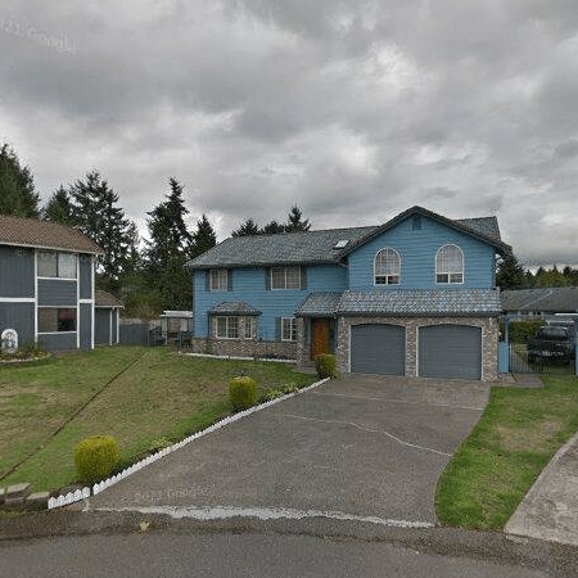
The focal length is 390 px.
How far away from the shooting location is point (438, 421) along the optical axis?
34.9 ft

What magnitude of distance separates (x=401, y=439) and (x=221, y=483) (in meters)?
4.53

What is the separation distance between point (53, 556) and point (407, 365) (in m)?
15.3

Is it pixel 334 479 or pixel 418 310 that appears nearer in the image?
pixel 334 479

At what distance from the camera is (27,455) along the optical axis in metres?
8.83

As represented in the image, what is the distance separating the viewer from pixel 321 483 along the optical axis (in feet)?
22.5

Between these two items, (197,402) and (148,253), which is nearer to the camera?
(197,402)

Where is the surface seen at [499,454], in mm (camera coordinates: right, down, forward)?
(4638, 3662, 8206)

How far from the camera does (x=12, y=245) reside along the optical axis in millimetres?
23921

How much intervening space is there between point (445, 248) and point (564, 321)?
37.1 feet

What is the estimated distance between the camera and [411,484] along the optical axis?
22.1 feet

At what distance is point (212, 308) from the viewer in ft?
84.7

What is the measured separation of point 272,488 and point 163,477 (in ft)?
6.94

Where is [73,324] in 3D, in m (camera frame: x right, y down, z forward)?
(-14.21, 2.46, 26.36)

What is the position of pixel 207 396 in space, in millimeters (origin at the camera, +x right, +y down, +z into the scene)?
(-2970, 3998, 14252)

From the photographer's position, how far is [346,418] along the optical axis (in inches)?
433

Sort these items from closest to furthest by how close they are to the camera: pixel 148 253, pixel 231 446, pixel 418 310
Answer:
pixel 231 446 < pixel 418 310 < pixel 148 253

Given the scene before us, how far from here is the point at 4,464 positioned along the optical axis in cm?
836

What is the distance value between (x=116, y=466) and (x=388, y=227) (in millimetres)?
15785

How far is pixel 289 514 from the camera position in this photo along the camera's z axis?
583 cm

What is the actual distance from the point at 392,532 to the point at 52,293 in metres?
26.2

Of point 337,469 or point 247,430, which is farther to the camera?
point 247,430

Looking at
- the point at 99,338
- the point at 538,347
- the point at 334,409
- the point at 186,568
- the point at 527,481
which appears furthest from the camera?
the point at 99,338
